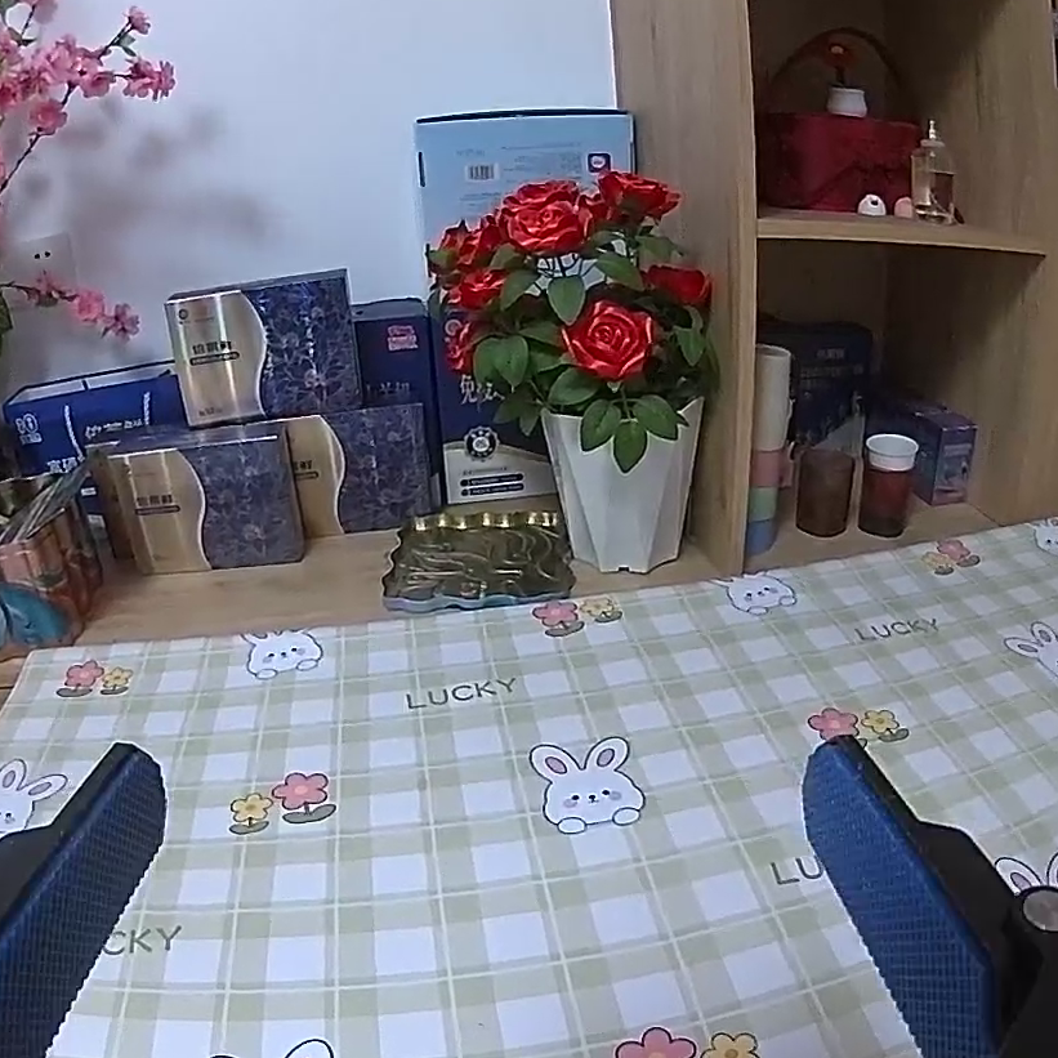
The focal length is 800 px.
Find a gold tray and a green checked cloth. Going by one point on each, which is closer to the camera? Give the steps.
Gold tray: at (486, 559), depth ≈ 91.8 cm
Green checked cloth: at (494, 867), depth ≈ 47.6 cm
Depths: 47.6 < 91.8
Closer: green checked cloth
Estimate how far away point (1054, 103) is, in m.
0.642
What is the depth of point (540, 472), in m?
1.055
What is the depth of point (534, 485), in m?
1.058
